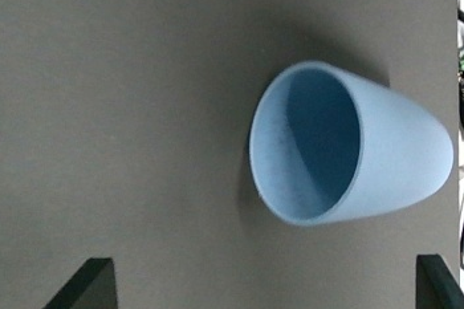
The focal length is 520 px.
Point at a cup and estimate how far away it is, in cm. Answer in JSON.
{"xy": [344, 149], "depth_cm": 31.8}
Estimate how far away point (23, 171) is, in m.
0.21
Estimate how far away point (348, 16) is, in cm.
29.1
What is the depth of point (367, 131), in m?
0.24
